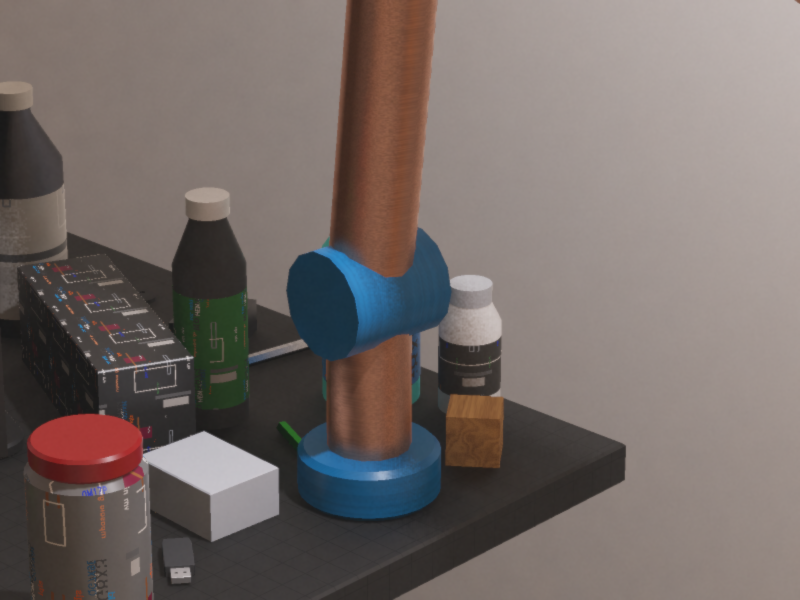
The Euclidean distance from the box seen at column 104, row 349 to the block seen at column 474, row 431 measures 0.25 m.
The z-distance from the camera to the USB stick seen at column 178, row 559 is 1.64 m.
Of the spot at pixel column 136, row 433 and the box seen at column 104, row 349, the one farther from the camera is the box seen at column 104, row 349.
